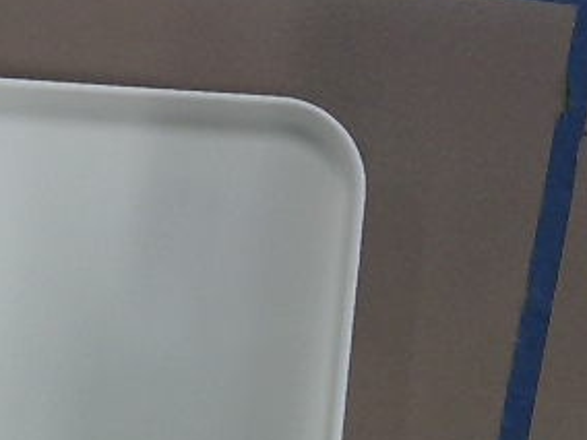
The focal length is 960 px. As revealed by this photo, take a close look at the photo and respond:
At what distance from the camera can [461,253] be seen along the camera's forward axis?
1.171 feet

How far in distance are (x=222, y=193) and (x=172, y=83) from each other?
0.155ft

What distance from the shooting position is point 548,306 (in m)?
0.354

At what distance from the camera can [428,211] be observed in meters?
0.359

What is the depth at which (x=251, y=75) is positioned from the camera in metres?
0.367

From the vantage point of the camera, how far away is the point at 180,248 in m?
0.359

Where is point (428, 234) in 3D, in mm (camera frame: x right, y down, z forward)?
(49, 6, 358)

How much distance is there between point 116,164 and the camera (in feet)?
1.191

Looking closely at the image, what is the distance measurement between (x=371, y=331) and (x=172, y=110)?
112mm

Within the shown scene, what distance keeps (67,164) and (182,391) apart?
3.86 inches

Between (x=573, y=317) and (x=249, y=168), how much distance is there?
0.423 feet

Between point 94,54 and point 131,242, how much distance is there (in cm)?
7.6

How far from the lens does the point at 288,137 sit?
36.0cm

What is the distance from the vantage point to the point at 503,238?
0.357m

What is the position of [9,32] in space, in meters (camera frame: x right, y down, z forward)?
(-0.112, -0.074, 0.372)

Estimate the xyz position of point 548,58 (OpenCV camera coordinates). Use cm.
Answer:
(9.2, -5.9, 36.4)

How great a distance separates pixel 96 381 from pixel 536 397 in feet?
0.529

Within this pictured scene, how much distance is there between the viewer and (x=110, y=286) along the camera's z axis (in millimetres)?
359
